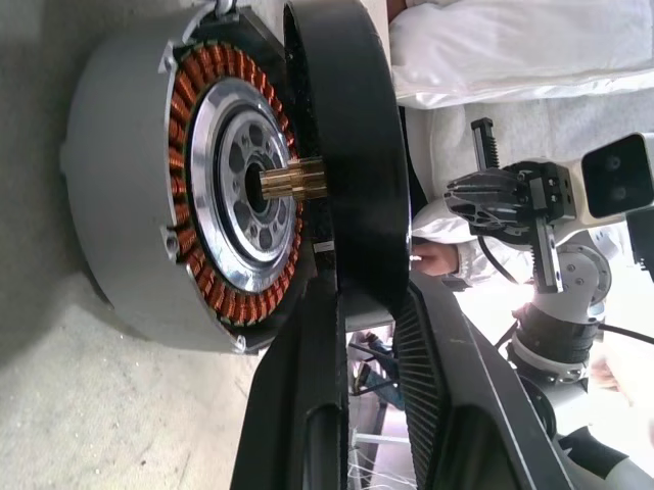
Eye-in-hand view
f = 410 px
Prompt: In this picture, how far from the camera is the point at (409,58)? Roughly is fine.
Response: roughly 58cm

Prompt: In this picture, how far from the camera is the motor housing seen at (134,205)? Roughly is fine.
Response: roughly 8cm

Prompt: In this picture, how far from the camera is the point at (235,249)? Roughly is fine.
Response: roughly 12cm

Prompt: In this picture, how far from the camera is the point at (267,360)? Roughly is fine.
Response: roughly 7cm

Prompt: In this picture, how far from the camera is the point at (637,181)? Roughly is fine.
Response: roughly 21cm

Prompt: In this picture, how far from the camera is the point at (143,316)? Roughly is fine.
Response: roughly 10cm

